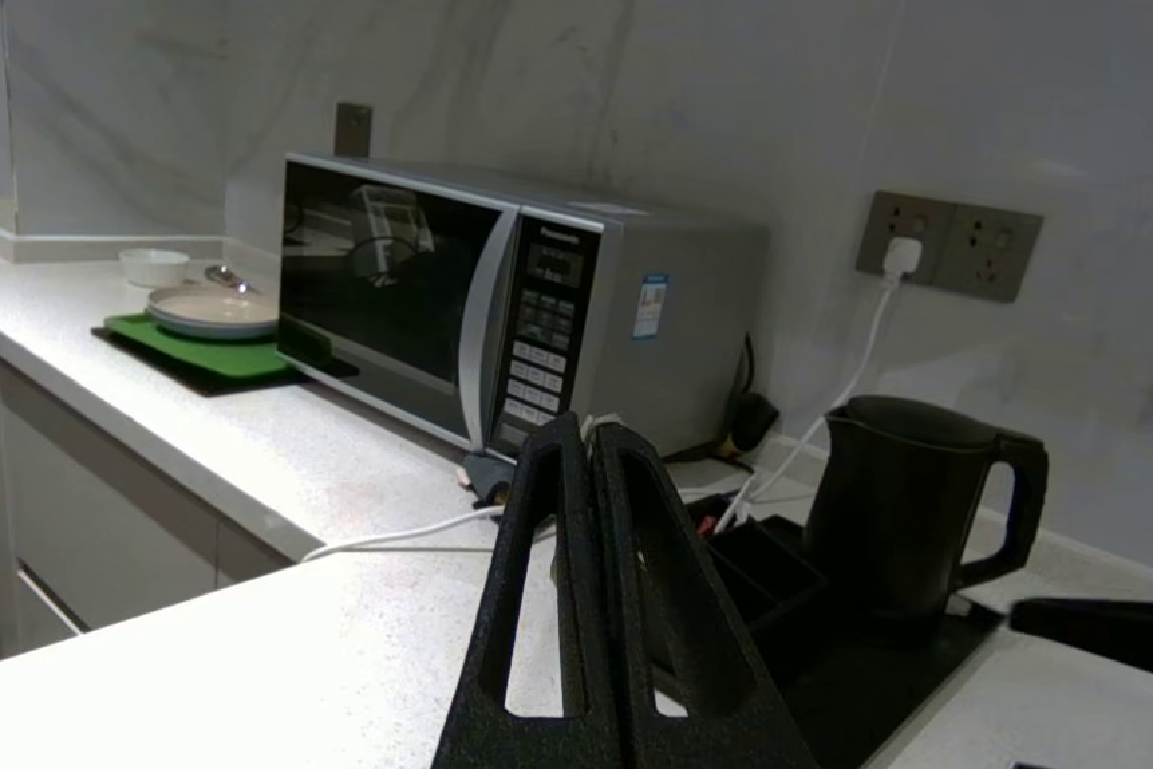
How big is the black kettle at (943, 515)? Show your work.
True span ≈ 18.3 cm
Endpoints: (817, 491), (1037, 534)
Span in the image = √((1037 − 817)² + (534 − 491)²) = 224 px
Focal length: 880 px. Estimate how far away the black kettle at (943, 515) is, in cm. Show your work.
Distance from the camera = focal length × true span ÷ span in the image = 880 × 18.3 ÷ 224 = 71.9 cm
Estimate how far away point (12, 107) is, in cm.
141.6
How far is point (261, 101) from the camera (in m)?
1.589
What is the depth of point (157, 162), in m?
1.614
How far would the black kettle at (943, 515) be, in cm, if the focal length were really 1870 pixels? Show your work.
Distance from the camera = focal length × true span ÷ span in the image = 1870 × 18.3 ÷ 224 = 152.8 cm
